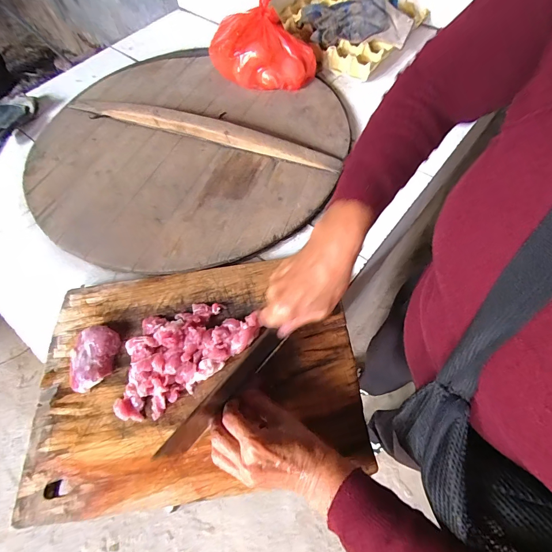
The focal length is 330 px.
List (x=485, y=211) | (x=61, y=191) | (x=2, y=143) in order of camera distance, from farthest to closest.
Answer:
(x=2, y=143), (x=61, y=191), (x=485, y=211)

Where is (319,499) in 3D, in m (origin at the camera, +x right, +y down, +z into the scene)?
(0.040, 0.204, 0.306)

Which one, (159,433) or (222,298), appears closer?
(159,433)

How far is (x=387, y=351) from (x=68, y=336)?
531 mm

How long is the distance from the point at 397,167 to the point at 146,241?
37.1cm

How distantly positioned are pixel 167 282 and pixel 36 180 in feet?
1.083

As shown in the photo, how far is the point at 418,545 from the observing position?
245 millimetres

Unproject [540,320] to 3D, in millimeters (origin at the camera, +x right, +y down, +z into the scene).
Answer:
(142, 24, 172)

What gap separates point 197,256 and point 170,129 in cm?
29.2

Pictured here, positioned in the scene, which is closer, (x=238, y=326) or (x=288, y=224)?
(x=238, y=326)

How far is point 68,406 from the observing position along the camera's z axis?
1.344 feet

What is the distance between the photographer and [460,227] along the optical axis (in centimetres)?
21.8

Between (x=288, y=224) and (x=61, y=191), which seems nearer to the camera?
(x=288, y=224)

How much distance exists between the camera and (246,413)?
0.369 metres

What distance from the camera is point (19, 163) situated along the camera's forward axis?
658 millimetres

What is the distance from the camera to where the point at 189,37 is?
85.1cm

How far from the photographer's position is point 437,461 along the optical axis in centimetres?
25.7

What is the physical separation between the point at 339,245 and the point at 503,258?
0.131m

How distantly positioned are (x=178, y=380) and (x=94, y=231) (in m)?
0.280

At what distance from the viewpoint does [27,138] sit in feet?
2.186

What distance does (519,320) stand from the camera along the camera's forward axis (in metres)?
0.184

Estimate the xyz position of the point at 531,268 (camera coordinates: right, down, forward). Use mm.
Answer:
(139, -4, 174)

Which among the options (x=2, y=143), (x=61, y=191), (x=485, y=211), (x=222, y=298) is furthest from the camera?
(x=2, y=143)
